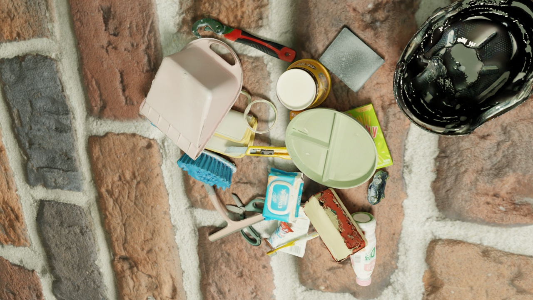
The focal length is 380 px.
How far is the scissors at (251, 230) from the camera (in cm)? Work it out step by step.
Edges: (255, 198), (255, 246)
Real size parallel to the image plane ~ 13.7 cm
Size in the image = 246 - 198 = 48 px
Depth = focal length * real size / size in the image = 380 * 13.7 / 48 = 108.5 cm
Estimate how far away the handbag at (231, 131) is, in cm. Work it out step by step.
Edges: (239, 112), (226, 155)
Real size parallel to the image plane ~ 12.0 cm
Size in the image = sqrt((239 - 226)**2 + (155 - 112)**2) = 45 px
Depth = focal length * real size / size in the image = 380 * 12.0 / 45 = 101.3 cm
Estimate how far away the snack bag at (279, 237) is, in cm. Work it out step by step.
Edges: (268, 244), (289, 225)
Real size parallel to the image plane ~ 7.8 cm
Size in the image = sqrt((289 - 268)**2 + (244 - 225)**2) = 28 px
Depth = focal length * real size / size in the image = 380 * 7.8 / 28 = 105.9 cm
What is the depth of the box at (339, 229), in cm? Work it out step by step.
Edges: (315, 194), (353, 254)
Real size parallel to the image plane ~ 17.5 cm
Size in the image = sqrt((353 - 315)**2 + (254 - 194)**2) = 71 px
Depth = focal length * real size / size in the image = 380 * 17.5 / 71 = 93.7 cm
